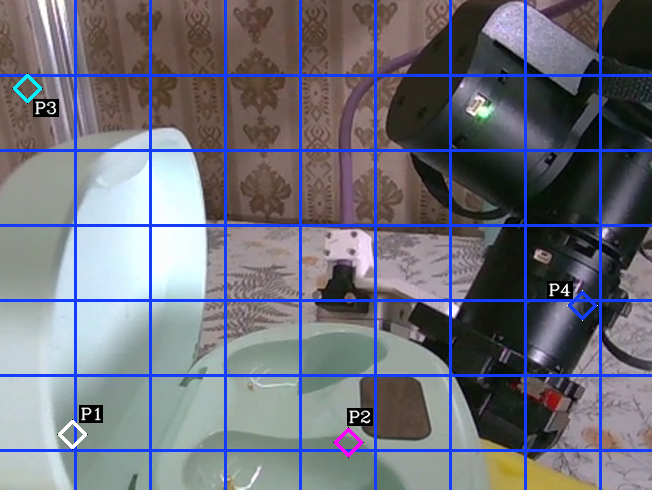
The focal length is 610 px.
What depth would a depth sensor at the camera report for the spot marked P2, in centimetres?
7.1 cm.

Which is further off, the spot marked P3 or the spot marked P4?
The spot marked P3.

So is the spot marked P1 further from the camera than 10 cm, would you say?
Nope.

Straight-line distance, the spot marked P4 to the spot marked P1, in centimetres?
23.3 cm.

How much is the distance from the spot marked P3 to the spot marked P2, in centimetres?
78.6 cm.

